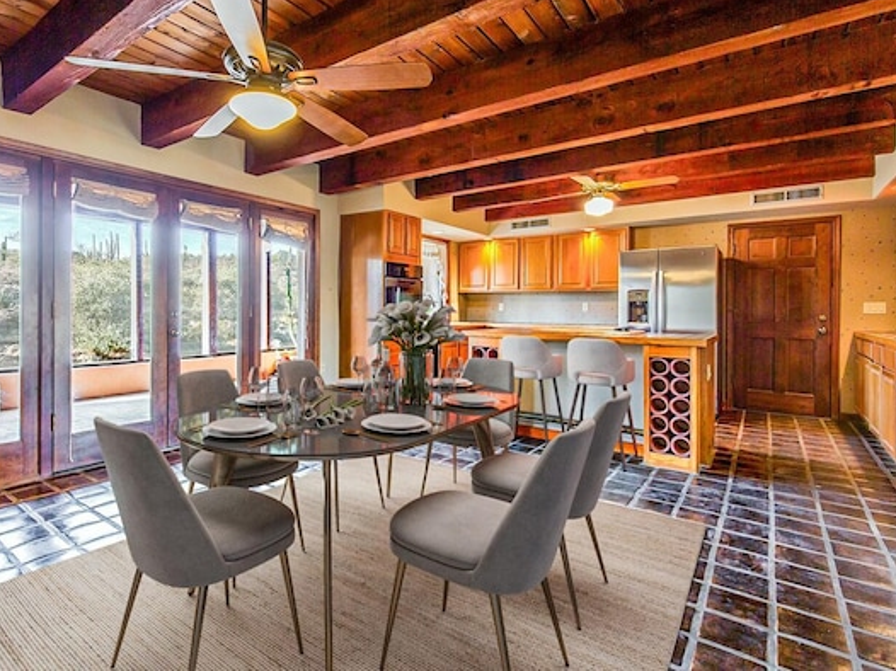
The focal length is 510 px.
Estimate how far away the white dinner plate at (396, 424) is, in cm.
188.7
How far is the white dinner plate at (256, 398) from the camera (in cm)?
235.0
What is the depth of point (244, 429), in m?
1.83
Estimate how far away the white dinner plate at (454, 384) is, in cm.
274.0
